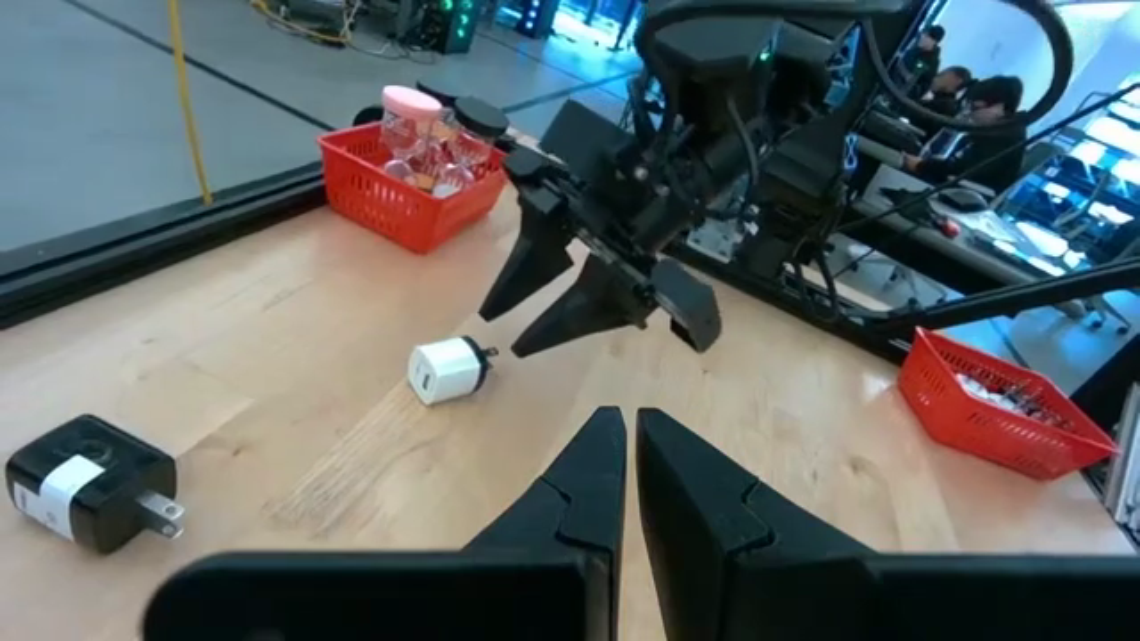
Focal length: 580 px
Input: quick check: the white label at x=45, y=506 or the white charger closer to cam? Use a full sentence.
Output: Of the white label at x=45, y=506 and the white charger, the camera is closer to the white label.
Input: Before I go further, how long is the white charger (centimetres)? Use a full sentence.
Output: The object referred to as the white charger is roughly 4.7 centimetres long.
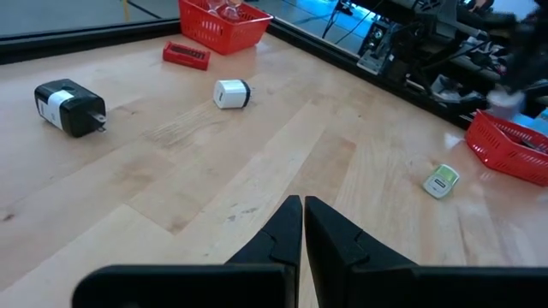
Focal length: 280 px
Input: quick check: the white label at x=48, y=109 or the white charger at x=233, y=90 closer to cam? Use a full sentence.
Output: Of the white label at x=48, y=109 and the white charger at x=233, y=90, the camera is closer to the white label.
